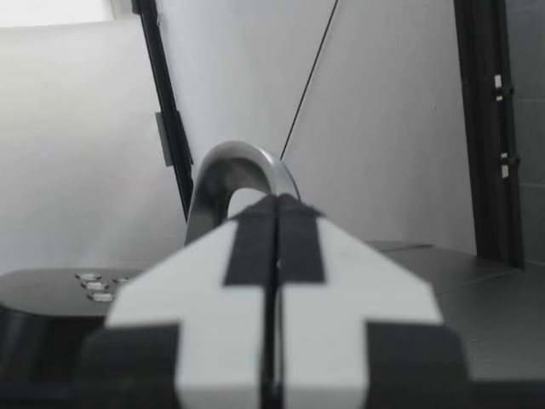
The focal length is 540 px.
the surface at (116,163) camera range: 81 centimetres.
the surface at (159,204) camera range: 83 centimetres.
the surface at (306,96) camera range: 49 centimetres.
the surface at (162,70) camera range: 76 centimetres.
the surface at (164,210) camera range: 84 centimetres.
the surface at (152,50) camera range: 74 centimetres.
